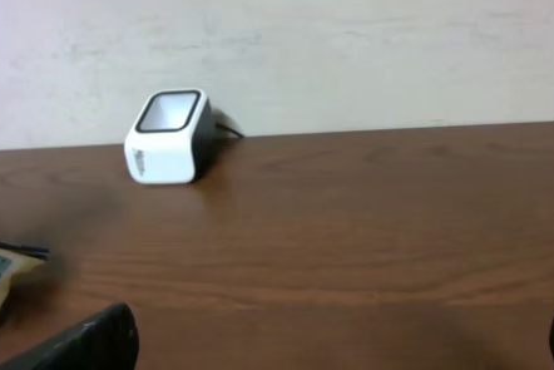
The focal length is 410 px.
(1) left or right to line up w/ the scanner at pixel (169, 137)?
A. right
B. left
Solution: B
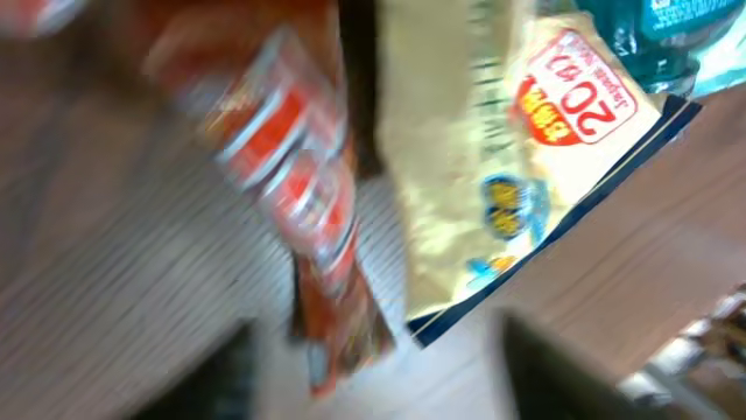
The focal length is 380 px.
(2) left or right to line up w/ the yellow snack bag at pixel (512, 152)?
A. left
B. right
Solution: B
